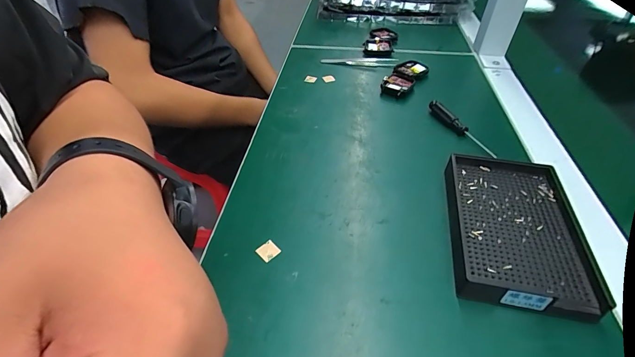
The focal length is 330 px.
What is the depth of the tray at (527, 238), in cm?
27.1
